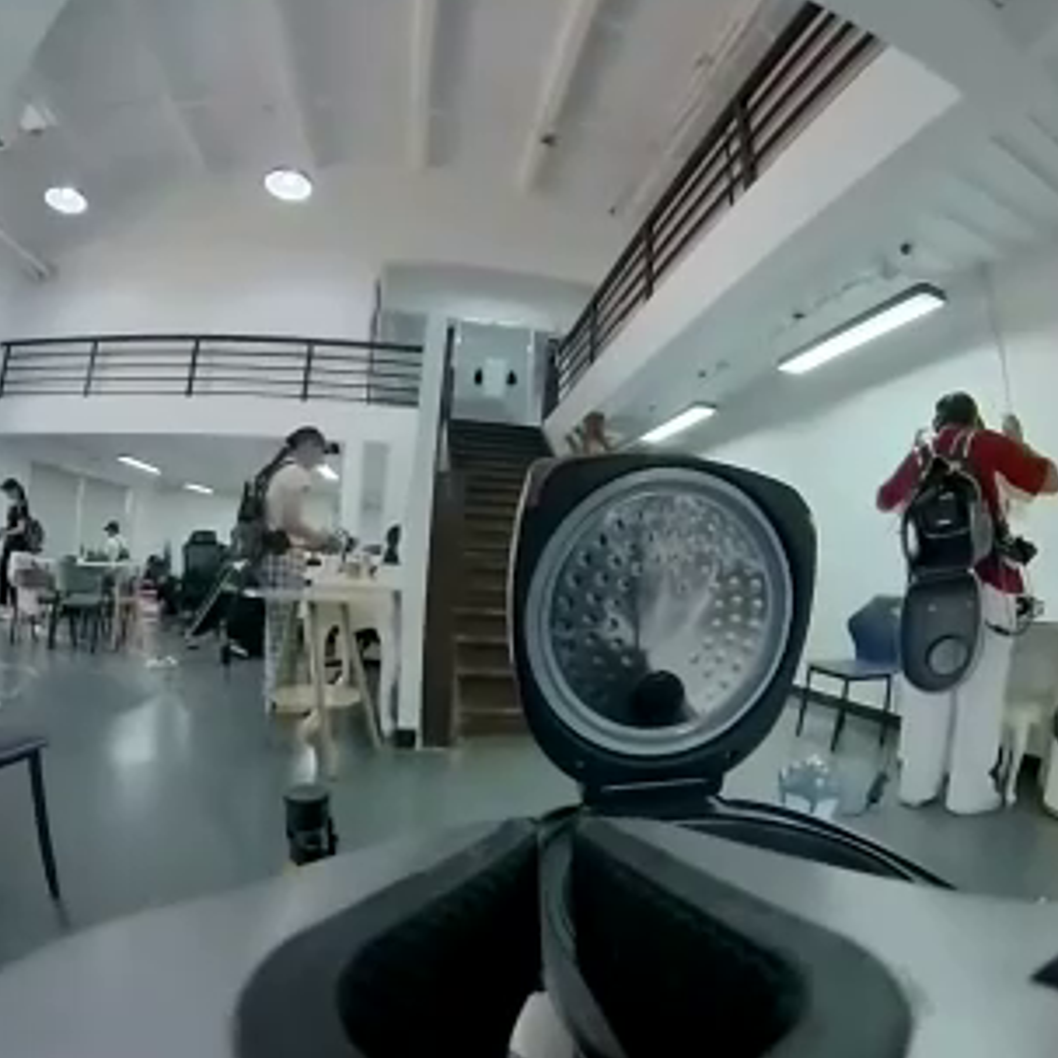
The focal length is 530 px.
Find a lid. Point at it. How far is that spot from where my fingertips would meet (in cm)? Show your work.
Where the fingertips would meet: pixel (586, 808), depth ≈ 11.0 cm
Lid: pixel (661, 609), depth ≈ 41.8 cm
Ahead = object depth − fingertip depth = 41.8 − 11.0 = 30.8 cm
Right of the fingertips ≈ 8.2 cm
Down from the fingertips ≈ -1.8 cm
Straight-line distance = √(ahead² + right² + down²) = √(30.8² + 8.2² + (-1.8)²) = 31.9 cm
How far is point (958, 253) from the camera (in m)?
2.085
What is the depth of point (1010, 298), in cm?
201.3
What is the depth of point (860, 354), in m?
3.032
